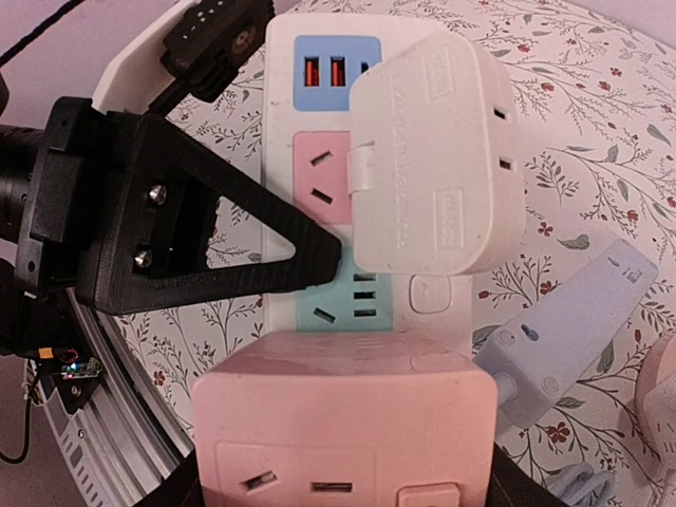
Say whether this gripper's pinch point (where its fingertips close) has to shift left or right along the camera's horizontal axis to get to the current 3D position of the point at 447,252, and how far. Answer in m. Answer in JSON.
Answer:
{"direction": "right", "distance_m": 0.025}

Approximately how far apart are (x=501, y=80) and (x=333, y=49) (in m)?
0.07

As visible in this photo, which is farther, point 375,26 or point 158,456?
point 158,456

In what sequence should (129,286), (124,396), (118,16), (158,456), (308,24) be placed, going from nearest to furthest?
(129,286) < (308,24) < (158,456) < (124,396) < (118,16)

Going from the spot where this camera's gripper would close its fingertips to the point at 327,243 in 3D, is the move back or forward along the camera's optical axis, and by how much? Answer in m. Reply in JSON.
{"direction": "forward", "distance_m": 0.028}

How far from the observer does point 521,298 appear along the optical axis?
23.7cm

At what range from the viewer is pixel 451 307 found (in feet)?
0.41

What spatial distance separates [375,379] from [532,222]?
0.823ft

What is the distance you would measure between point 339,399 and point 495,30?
1.566 ft

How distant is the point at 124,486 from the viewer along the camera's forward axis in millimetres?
246

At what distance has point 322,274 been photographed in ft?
0.40

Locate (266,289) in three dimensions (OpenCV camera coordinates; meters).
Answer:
(-0.024, 0.013, 0.118)

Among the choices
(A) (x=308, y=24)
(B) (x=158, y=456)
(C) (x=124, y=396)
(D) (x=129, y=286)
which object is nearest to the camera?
(D) (x=129, y=286)

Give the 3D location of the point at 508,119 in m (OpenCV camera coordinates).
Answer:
(0.042, -0.033, 0.080)

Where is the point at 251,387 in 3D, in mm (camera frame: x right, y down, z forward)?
(-16, 24, 61)

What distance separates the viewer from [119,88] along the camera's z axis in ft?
0.36

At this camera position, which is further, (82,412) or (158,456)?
(82,412)

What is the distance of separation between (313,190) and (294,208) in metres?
0.01

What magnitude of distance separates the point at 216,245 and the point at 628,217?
374 millimetres

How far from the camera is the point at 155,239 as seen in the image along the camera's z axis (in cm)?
10.6

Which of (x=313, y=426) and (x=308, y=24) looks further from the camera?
(x=308, y=24)

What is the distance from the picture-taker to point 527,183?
27.3 cm

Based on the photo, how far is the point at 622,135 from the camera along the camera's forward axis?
264 millimetres

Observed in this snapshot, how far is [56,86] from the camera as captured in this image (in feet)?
1.17

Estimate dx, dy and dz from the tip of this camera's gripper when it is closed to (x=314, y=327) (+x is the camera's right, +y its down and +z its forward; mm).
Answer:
(-10, -26, 31)

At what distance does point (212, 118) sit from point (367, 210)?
15.28 inches

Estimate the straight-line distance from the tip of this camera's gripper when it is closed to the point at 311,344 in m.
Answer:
0.03
